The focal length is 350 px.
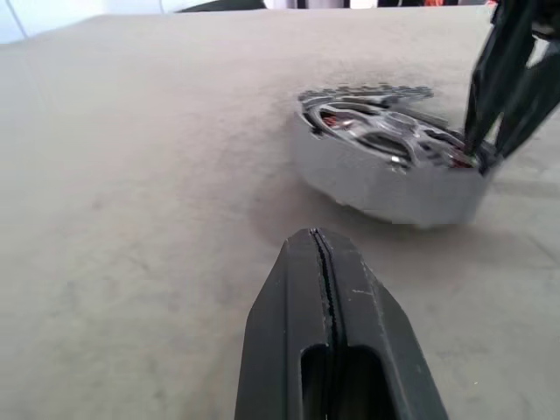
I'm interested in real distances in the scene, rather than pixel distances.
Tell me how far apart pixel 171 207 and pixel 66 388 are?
3.38 inches

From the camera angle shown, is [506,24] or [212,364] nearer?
[212,364]

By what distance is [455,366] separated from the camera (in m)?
0.098

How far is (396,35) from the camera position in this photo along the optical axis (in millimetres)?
421

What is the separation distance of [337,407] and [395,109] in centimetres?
17.4

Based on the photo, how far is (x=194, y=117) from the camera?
0.248 metres

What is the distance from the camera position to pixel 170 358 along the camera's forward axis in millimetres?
107

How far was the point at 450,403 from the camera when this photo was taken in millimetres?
90

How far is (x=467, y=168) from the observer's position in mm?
131

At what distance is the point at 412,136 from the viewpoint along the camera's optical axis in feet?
0.455

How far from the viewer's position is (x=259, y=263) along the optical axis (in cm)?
13.5

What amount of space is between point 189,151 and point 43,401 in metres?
0.144

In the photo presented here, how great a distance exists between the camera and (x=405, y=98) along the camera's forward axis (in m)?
0.213

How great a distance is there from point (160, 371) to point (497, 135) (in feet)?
0.503

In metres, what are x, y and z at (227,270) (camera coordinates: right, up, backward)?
(-0.020, -0.023, -0.134)

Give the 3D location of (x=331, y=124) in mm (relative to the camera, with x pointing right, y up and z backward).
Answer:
(22, 37, -148)

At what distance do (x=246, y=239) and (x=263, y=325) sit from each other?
84 millimetres

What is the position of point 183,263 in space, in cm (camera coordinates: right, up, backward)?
(-3.9, -2.1, -13.8)

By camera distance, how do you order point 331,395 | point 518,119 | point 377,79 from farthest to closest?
point 377,79 > point 518,119 > point 331,395

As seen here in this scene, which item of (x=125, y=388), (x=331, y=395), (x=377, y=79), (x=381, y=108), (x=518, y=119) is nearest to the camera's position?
(x=331, y=395)

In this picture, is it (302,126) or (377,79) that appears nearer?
(302,126)

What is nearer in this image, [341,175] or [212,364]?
[212,364]

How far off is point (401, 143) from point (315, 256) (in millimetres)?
79
